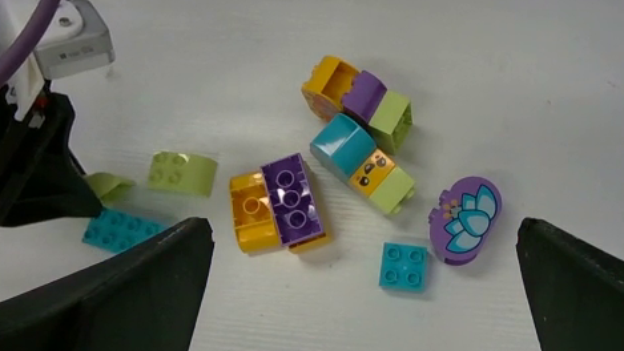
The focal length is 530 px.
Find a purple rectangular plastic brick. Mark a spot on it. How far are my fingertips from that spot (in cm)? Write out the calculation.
Where the fingertips would meet: at (361, 229), depth ≈ 14.9 cm
Purple rectangular plastic brick: at (361, 101), depth ≈ 37.6 cm
Ahead = object depth - fingertip depth = 37.6 - 14.9 = 22.7 cm
Right of the fingertips ≈ 0.0 cm
Down from the fingertips ≈ -6.0 cm
Distance = sqrt(ahead^2 + right^2 + down^2) = sqrt(22.7^2 + 0.0^2 + (-6.0)^2) = 23.5 cm
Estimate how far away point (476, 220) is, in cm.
36.5
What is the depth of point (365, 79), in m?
0.38
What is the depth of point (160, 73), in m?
0.47
